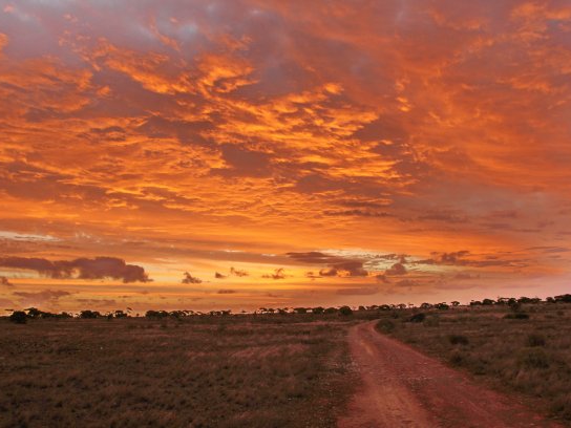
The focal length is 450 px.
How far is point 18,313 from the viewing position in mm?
77145

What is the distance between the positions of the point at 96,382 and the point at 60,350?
1440 centimetres

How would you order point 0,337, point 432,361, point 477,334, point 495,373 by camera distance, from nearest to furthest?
point 495,373, point 432,361, point 477,334, point 0,337

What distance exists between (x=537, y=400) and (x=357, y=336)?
28095 mm

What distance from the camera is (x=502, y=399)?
1507 centimetres

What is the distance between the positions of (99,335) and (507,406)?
4435 cm

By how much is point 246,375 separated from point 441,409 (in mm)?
10005

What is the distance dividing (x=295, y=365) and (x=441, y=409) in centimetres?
1036

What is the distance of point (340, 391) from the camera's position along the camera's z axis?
56.9 ft

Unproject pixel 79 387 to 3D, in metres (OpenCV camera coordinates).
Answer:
(-8.64, 7.28, 18.67)

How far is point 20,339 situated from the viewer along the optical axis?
4121 centimetres

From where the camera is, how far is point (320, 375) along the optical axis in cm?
2116

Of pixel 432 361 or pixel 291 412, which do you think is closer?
pixel 291 412

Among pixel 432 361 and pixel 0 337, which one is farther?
pixel 0 337

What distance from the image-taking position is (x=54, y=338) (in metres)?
43.2

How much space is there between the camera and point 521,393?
51.5 ft

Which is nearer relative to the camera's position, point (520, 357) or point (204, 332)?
point (520, 357)

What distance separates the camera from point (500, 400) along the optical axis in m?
14.9

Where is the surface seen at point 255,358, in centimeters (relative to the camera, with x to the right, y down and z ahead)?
(-181, 874, 2709)

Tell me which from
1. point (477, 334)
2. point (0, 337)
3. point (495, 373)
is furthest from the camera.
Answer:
point (0, 337)

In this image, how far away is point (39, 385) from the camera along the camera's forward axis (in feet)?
62.0

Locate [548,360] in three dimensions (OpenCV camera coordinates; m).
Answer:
(11.51, 6.43, 19.83)

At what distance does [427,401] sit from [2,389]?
53.5ft
